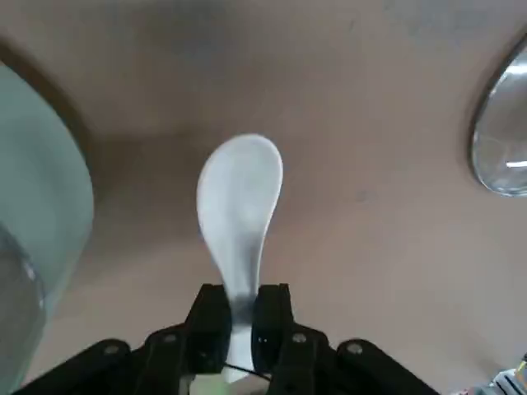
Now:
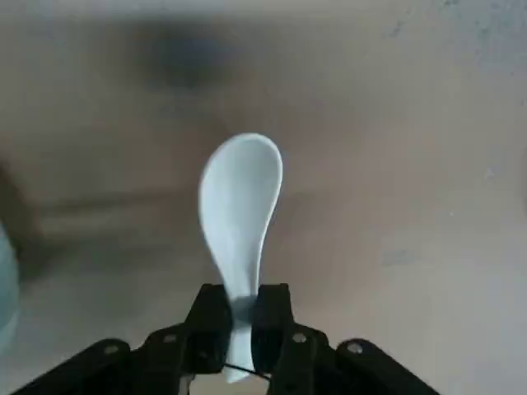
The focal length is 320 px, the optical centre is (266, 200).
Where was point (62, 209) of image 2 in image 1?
[118, 151]
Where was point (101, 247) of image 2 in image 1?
[143, 181]
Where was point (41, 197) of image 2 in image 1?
[105, 142]
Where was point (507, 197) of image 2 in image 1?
[442, 149]
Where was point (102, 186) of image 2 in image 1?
[146, 135]
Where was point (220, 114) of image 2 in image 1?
[228, 84]
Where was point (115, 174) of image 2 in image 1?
[156, 127]
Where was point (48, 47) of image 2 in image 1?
[117, 38]
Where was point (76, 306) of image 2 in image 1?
[123, 226]
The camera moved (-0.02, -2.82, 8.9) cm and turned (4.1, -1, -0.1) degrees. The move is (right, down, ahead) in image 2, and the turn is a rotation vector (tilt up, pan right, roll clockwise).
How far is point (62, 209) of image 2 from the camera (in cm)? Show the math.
Same point in image 1: (118, 151)
Lens distortion: small
Without the rotation = (118, 151) rotated by (-4.1, 1, 0.1) degrees = (126, 174)
Disparity in x = 126 − 62 = 64 px
Pixels from centre = 126 − 266 = -140 px
Depth = (focal length × move right − pixels from centre × move ahead) ÷ disparity = (320 × (-0.02) − (-140) × 8.9) ÷ 64 = (-6.4 − (-1246)) ÷ 64 = 1239.6 ÷ 64 = 19.4 cm
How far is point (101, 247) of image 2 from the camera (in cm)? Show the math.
Same point in image 1: (143, 181)
Lens distortion: small
Without the rotation = (143, 181) rotated by (-4.1, 1, 0.1) degrees = (150, 204)
Disparity in x = 150 − 101 = 49 px
Pixels from centre = 150 − 266 = -116 px
Depth = (focal length × move right − pixels from centre × move ahead) ÷ disparity = (320 × (-0.02) − (-116) × 8.9) ÷ 49 = (-6.4 − (-1032.4)) ÷ 49 = 1026 ÷ 49 = 20.9 cm
